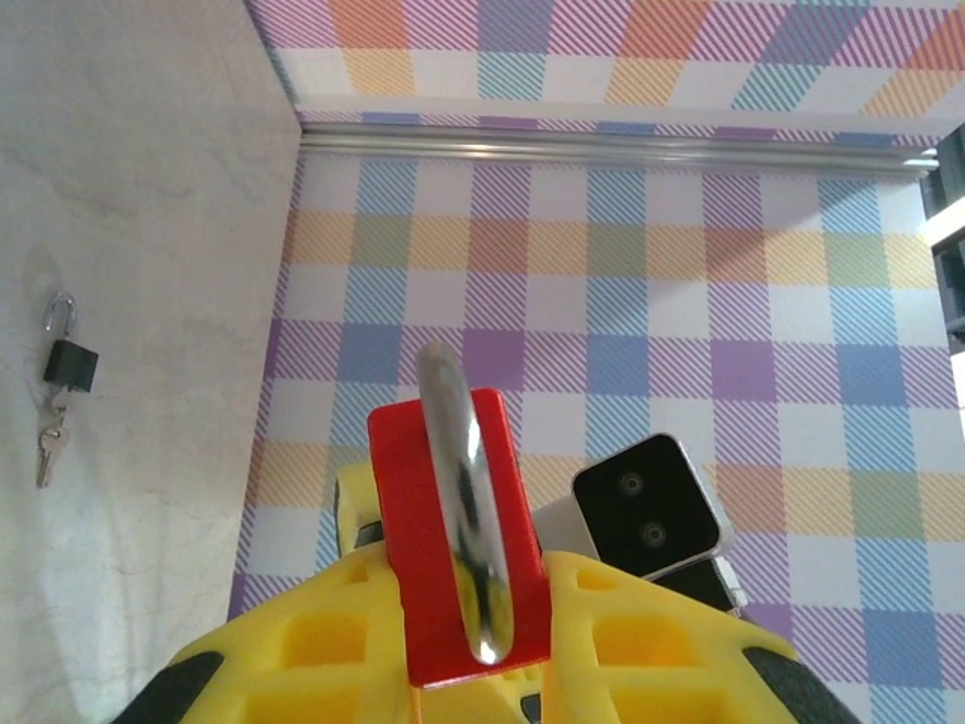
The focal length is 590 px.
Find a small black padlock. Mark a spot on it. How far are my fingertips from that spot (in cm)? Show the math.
Where the fingertips would meet: pixel (478, 588), depth ≈ 9.3 cm
Small black padlock: pixel (71, 365), depth ≈ 39.1 cm
Forward = object depth − fingertip depth = 39.1 − 9.3 = 29.8 cm
Right of the fingertips ≈ -26.9 cm
Down from the fingertips ≈ -3.4 cm
Total distance = √(forward² + right² + down²) = √(29.8² + (-26.9)² + (-3.4)²) = 40.3 cm
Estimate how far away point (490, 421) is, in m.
0.088
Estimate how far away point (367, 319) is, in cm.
85.9
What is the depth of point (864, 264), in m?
0.865
